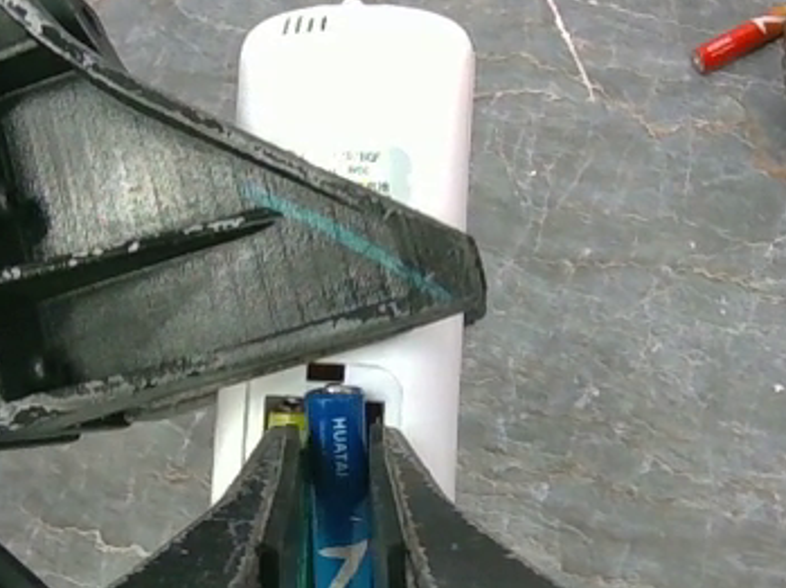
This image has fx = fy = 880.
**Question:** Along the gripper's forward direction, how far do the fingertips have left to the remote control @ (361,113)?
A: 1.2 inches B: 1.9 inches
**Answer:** B

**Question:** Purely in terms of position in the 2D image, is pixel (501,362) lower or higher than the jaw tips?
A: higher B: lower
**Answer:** A

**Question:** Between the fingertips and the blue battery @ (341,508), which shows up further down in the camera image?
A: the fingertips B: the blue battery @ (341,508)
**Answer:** B

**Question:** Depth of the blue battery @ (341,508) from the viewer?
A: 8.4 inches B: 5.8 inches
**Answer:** B

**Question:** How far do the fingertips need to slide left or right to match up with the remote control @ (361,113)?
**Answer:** 0.2 inches right

